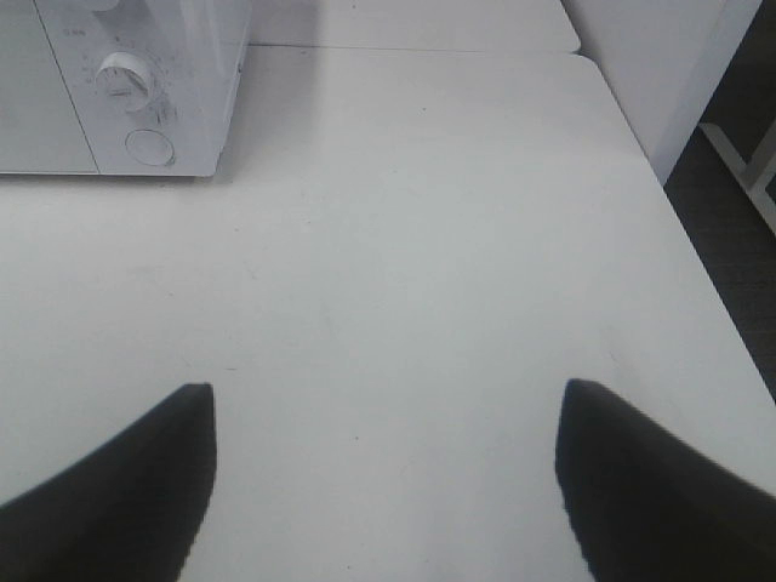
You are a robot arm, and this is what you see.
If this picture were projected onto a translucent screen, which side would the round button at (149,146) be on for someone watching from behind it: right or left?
right
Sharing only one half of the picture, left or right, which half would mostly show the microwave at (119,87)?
left
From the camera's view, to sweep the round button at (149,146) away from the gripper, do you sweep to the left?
yes
